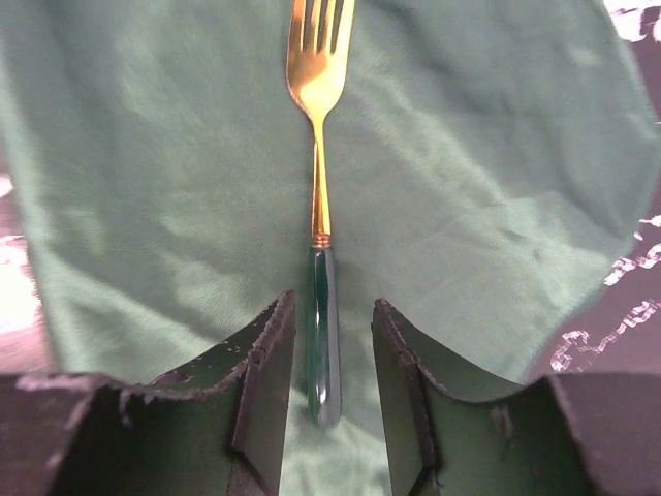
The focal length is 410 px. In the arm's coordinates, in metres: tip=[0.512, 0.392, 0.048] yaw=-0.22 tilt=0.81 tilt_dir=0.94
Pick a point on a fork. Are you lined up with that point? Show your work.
Fork: at (317, 56)
Going straight down, the gripper lands at: (310, 292)
Gap right in the picture ~ 0.003 m
Gap up in the picture ~ 0.092 m
Picture right, in the arm's axes = (cos(yaw), sin(yaw)) = (cos(-0.22), sin(-0.22)) = (0.976, -0.218)
Picture up, in the arm's axes = (-sin(yaw), cos(yaw)) = (0.218, 0.976)
Move = gap right * picture right + gap up * picture up = 0.003 * (0.976, -0.218) + 0.092 * (0.218, 0.976) = (0.023, 0.089) m
Goal = tip + move = (0.512, 0.392) + (0.023, 0.089) = (0.535, 0.481) m
Distance to move = sqrt(0.023**2 + 0.089**2) = 0.092 m
Lined up (within 0.02 m)? 0.092 >= 0.02, so no
